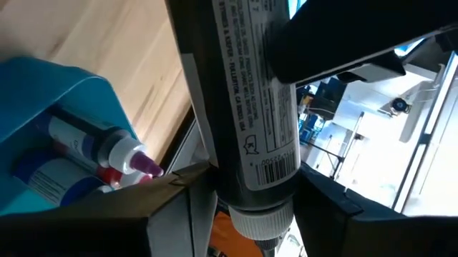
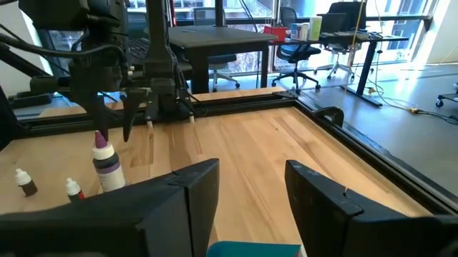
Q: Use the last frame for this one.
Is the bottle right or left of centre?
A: left
